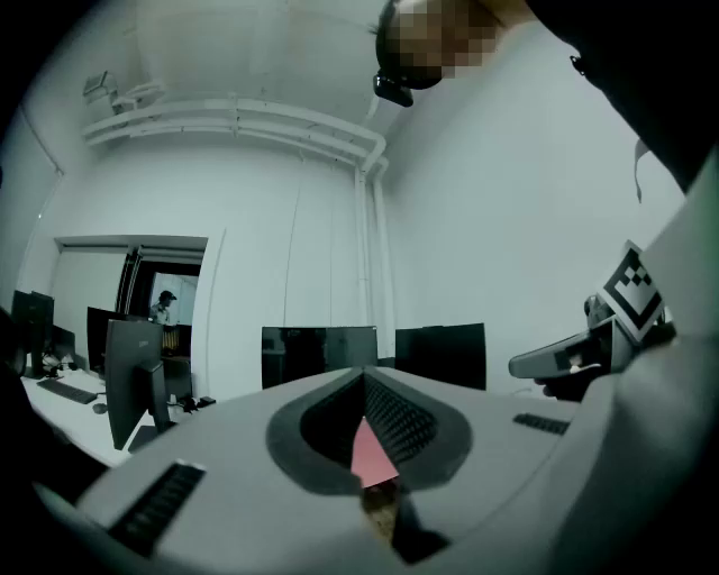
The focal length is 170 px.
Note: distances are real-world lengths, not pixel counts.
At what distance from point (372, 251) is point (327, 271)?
0.429m

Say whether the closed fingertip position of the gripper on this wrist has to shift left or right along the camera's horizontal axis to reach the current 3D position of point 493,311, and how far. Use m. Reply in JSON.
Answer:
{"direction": "right", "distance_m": 0.731}

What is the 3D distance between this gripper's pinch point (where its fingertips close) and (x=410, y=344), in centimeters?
91.6

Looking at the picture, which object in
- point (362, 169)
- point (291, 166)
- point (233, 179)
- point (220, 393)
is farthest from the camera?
point (362, 169)

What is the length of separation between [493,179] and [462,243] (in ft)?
1.548

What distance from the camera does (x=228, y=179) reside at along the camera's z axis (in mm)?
1004

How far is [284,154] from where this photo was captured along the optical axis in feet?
4.188

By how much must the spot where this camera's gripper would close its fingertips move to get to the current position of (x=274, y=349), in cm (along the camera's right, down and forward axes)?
(-42.4, 24.6, 62.3)

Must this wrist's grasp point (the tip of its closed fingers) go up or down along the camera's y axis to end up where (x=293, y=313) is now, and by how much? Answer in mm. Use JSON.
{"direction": "down", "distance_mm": 113}

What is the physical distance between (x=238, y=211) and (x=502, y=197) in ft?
5.683

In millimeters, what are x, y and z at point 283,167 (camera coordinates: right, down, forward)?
(-688, -1063, 1237)

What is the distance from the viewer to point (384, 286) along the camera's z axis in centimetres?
129.5

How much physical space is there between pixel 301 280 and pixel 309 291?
0.092 meters

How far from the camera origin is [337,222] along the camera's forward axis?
1325 mm

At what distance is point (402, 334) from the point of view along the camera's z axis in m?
1.003

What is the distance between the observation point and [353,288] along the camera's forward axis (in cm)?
123.9

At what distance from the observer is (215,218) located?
0.914 m

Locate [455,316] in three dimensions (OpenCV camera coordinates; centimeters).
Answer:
(61.7, 18.8, 101.7)

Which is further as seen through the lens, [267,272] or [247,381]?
[267,272]

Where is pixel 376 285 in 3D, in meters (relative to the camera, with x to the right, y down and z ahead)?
(0.121, -0.014, 1.309)

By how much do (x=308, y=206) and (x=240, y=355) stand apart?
1166 millimetres

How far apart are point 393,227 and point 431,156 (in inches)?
29.93

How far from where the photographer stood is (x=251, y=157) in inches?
44.22

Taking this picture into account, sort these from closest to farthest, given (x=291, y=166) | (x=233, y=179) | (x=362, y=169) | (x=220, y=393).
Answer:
(x=220, y=393), (x=233, y=179), (x=291, y=166), (x=362, y=169)

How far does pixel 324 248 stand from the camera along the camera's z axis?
3.993 feet

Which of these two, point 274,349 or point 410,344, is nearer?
point 274,349

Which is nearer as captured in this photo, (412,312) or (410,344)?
(410,344)
